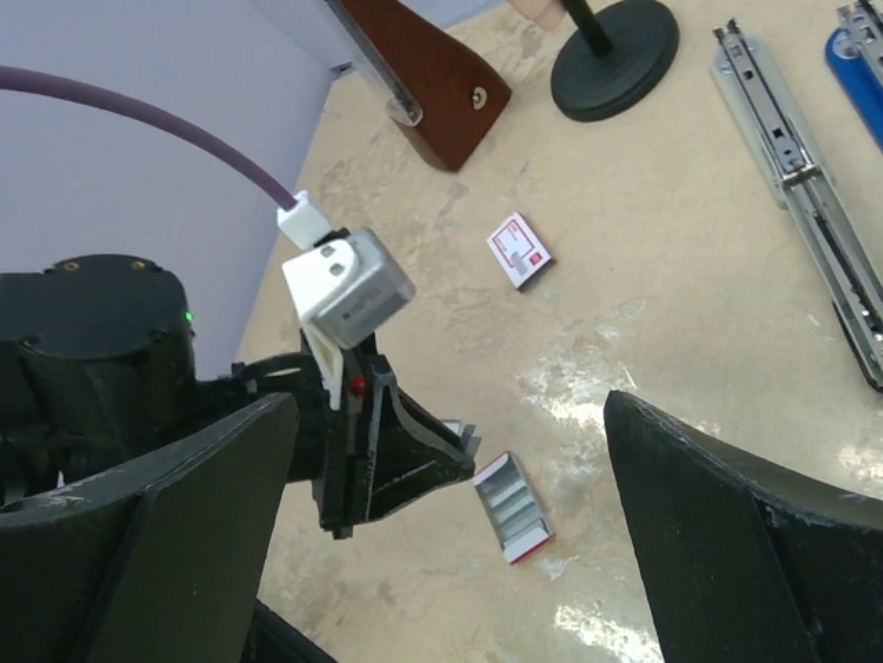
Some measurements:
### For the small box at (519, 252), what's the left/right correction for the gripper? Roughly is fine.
right: 6 cm

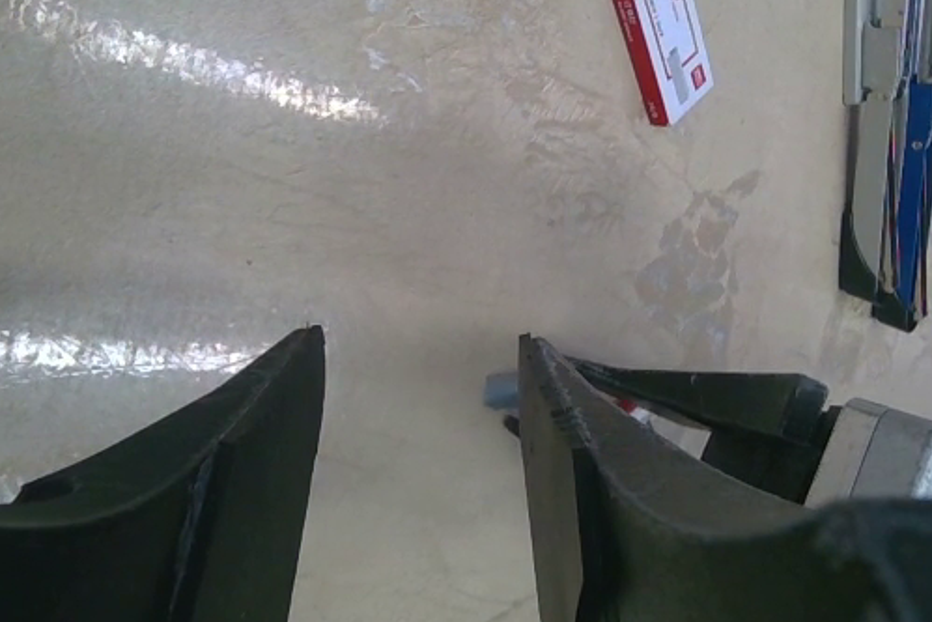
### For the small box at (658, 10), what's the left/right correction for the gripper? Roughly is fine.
right: 10 cm

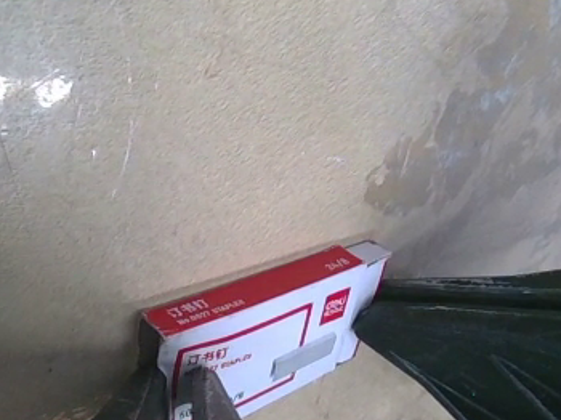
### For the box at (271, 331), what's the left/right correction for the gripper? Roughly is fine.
right: 2 cm

